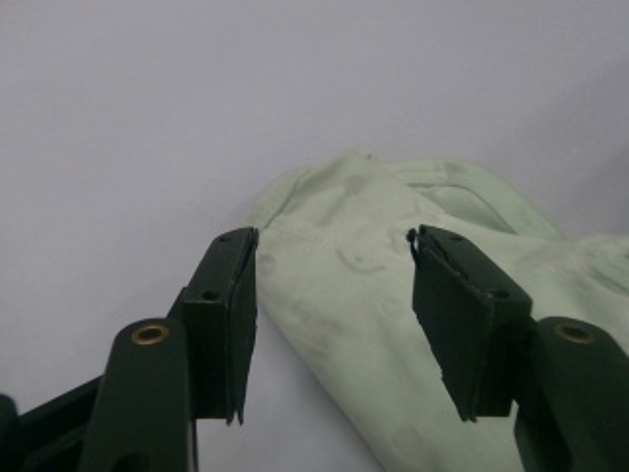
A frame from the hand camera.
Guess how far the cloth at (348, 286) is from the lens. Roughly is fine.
Approximately 143 millimetres.
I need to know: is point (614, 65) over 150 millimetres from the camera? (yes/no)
yes
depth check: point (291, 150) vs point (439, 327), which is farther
Point (291, 150).
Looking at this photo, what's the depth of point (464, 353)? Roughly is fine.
It's about 80 millimetres away.
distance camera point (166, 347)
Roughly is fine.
The depth is 64 millimetres.
